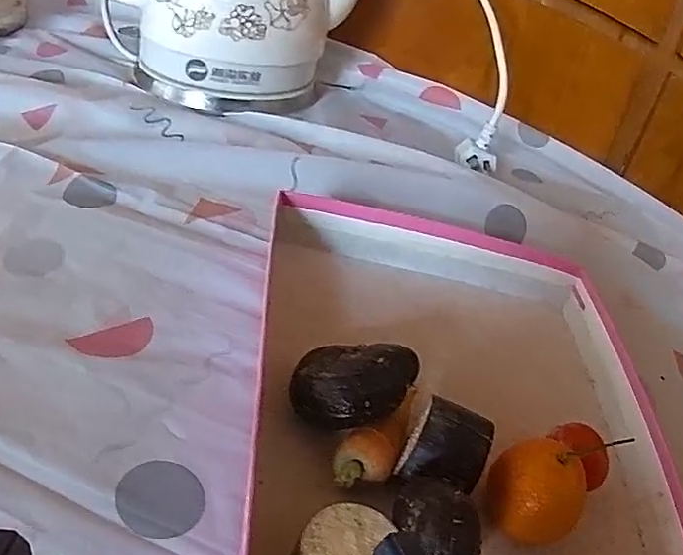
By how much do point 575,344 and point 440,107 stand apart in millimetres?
279

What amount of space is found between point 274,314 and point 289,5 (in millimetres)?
258

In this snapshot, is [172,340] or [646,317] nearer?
[172,340]

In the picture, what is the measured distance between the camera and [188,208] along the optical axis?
33.3 cm

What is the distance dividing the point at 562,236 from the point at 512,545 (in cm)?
25.3

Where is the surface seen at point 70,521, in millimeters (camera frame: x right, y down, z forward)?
(-85, 78, 171)

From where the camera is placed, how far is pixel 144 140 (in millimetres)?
374

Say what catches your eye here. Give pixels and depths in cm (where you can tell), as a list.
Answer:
- pink-edged tray [404,222]: 32.7 cm
- small red fruit [582,451]
- dark whole fruit [354,386]: 21.2 cm

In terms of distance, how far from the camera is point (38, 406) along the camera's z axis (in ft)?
0.663

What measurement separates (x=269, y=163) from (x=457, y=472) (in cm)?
23.4

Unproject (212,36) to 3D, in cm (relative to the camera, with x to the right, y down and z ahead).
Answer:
(-8.4, -17.8, 41.4)

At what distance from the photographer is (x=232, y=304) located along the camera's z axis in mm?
279

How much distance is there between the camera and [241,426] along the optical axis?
0.735 feet

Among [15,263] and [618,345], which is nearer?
[15,263]

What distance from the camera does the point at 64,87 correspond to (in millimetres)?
420

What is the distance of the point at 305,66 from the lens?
1.535ft

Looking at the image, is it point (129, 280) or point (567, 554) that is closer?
point (567, 554)

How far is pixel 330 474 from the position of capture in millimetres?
217
